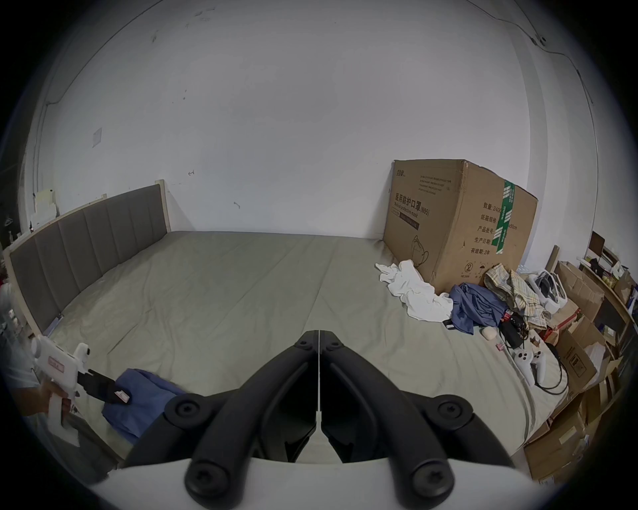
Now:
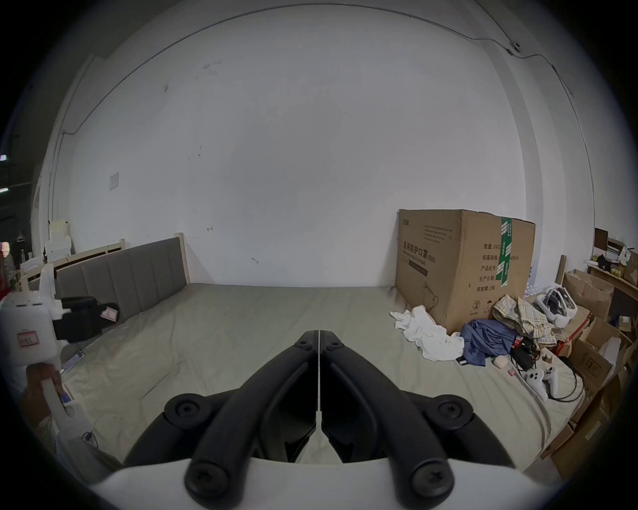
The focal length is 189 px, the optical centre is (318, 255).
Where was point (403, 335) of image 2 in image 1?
[387, 289]
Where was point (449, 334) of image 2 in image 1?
[437, 293]
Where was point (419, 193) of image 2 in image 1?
[417, 146]
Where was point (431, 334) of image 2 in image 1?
[418, 291]
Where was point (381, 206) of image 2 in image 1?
[375, 154]
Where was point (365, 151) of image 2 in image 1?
[362, 96]
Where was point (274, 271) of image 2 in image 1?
[256, 216]
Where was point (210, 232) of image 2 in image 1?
[191, 177]
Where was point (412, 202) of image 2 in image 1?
[407, 153]
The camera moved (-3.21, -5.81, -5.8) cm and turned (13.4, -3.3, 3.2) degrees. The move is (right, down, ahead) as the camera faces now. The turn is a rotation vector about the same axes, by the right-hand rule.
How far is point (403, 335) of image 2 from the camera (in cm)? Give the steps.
Match in image 1: (387, 289)
Lens distortion: too large to triangulate
Estimated depth ≈ 65.5 cm
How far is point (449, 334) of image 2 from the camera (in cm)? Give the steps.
Match in image 1: (437, 293)
Lens distortion: too large to triangulate
Estimated depth ≈ 59.5 cm
